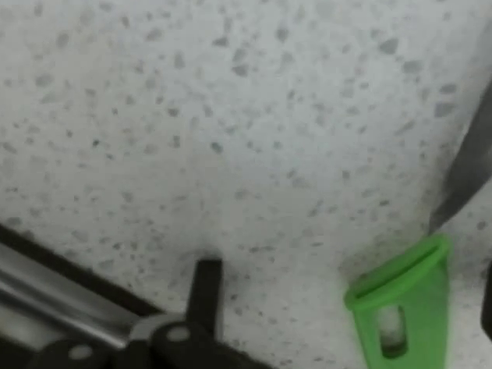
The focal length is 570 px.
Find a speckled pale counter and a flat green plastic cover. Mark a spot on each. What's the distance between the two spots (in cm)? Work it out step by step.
Speckled pale counter: pixel (133, 98), depth ≈ 12.7 cm
Flat green plastic cover: pixel (426, 332), depth ≈ 17.0 cm
Gap in the image plane ≈ 9.9 cm
Depth gap = 17.0 − 12.7 = 4.3 cm
Total distance = √(gap in the image plane² + depth gap²) = √(9.9² + 4.3²) = 10.8 cm
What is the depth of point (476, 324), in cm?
17.6
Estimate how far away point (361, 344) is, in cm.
17.5
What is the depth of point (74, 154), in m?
0.14
